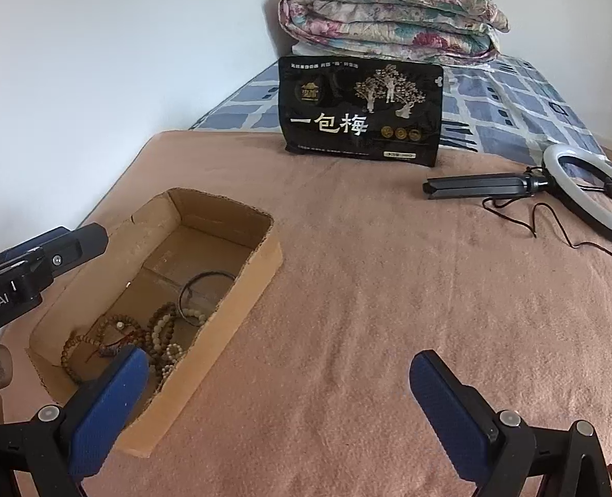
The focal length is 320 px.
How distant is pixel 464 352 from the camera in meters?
0.253

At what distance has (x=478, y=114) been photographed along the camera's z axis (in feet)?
1.922

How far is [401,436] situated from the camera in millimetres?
212

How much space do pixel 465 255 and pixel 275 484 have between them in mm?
296

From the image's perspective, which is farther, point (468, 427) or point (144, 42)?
point (144, 42)

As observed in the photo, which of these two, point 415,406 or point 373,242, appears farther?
point 373,242

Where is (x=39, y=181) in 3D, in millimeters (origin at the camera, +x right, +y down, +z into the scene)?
(-410, -109, 354)

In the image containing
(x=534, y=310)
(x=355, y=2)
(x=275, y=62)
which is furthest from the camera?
(x=275, y=62)

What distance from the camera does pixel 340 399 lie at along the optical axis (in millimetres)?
240

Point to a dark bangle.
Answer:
(190, 289)

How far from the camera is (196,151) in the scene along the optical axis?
526mm

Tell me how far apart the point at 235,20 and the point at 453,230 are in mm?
816

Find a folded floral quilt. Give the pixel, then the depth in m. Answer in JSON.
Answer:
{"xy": [391, 18], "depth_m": 0.781}

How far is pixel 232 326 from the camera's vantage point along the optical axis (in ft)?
0.910

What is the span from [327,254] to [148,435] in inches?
9.92

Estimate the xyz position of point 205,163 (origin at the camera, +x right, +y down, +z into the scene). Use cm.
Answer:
(-16.7, -14.3, 49.9)

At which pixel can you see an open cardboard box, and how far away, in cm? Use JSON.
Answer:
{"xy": [257, 268], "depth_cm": 28.5}

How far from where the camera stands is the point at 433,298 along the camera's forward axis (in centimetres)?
29.6

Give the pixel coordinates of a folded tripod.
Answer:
(597,191)

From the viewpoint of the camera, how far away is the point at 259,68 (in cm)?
90.0

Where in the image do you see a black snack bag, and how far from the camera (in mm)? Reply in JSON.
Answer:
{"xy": [361, 111], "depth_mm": 417}

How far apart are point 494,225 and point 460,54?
31.03 inches
